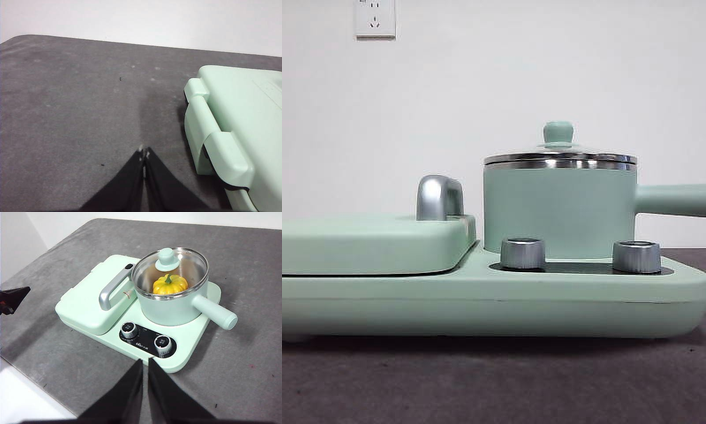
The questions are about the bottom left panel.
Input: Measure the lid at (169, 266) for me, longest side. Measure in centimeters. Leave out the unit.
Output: 15.3
